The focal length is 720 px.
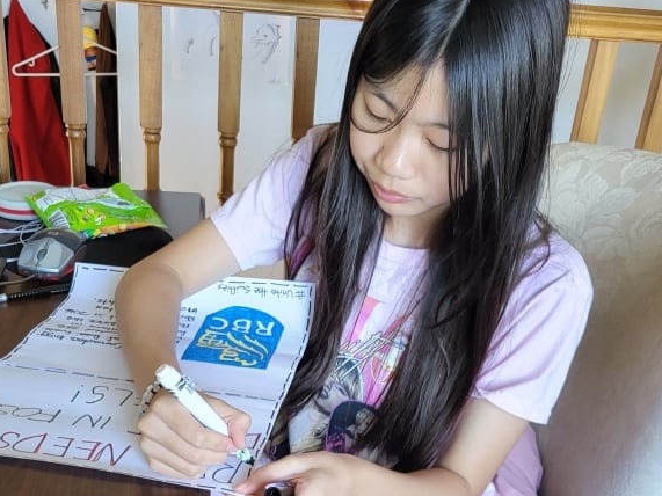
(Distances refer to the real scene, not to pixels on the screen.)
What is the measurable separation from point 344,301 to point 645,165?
0.41 m

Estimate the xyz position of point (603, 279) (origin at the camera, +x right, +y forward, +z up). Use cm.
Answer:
(32, 85, -4)

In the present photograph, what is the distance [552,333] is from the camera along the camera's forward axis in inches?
29.2

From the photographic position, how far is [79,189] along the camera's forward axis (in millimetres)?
1080

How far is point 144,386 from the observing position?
0.66 meters

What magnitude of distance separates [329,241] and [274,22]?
1611 millimetres

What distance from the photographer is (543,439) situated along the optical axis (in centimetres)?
87

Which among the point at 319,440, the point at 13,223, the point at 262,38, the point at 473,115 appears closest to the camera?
the point at 473,115

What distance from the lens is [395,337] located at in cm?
82

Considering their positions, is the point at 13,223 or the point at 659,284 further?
the point at 13,223

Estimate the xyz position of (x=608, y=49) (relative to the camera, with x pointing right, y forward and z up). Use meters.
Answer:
(0.47, 1.22, 0.34)

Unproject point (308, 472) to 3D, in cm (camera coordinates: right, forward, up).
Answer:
(-2, 57, -18)

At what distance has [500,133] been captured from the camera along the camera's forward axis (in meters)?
0.69

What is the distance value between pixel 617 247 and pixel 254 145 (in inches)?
68.6

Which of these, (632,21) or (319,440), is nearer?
(319,440)

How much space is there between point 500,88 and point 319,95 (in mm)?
1710

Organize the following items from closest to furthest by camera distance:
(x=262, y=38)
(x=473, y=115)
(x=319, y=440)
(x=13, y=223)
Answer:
(x=473, y=115), (x=319, y=440), (x=13, y=223), (x=262, y=38)

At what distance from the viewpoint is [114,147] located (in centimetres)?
262

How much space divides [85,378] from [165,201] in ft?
1.71

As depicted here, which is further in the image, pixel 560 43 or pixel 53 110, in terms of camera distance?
pixel 53 110

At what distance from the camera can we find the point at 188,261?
33.7 inches

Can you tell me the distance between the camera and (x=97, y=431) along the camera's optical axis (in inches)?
23.8

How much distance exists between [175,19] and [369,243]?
5.64ft
